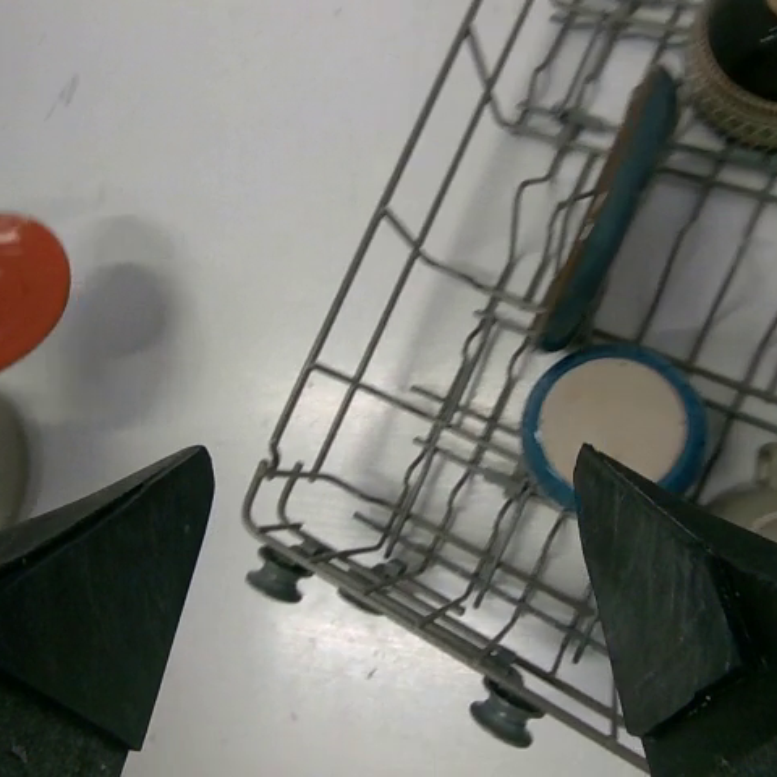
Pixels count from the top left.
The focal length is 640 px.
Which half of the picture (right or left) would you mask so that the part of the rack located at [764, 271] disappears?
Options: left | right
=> right
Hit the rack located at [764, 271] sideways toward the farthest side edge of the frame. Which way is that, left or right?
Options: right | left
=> left
